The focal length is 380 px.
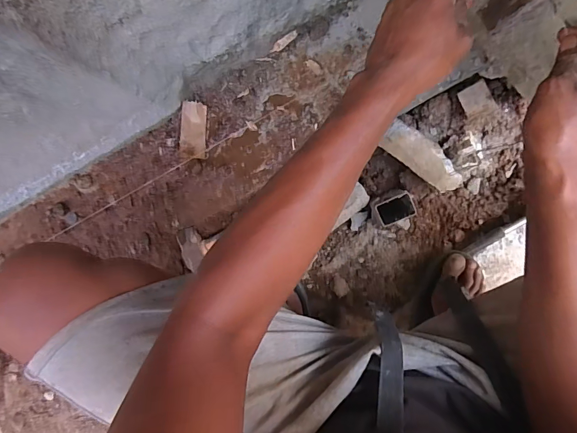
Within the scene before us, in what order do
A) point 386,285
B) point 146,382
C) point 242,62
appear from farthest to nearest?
point 386,285 > point 242,62 > point 146,382

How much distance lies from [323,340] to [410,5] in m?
0.367

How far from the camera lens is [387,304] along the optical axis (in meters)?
0.695

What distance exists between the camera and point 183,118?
2.096ft

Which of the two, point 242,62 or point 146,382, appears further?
point 242,62

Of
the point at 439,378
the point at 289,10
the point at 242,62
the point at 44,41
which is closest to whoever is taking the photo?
the point at 44,41

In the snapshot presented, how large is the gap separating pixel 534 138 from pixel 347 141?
185 millimetres

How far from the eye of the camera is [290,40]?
614mm

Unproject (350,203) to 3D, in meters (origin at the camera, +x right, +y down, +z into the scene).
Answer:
(0.108, -0.022, 0.665)

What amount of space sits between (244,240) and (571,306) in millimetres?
282

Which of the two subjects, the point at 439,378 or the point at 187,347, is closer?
the point at 187,347

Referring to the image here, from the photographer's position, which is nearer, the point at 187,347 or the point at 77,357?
the point at 187,347

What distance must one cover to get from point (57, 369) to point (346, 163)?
321 mm

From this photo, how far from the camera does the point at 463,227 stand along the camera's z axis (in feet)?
2.216

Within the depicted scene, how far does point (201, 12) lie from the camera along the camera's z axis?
16.64 inches

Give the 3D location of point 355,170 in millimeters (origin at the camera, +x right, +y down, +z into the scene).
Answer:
(57, -38, 324)

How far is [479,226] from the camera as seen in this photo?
67.4 cm

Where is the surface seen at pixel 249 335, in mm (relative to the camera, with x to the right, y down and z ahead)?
(-29, 87, 283)

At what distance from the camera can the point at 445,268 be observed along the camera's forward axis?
0.637 meters

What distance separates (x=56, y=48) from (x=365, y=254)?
21.41 inches

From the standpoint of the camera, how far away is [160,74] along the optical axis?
0.517 m

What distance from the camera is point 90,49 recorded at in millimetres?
375

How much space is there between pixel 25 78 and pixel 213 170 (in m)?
0.342
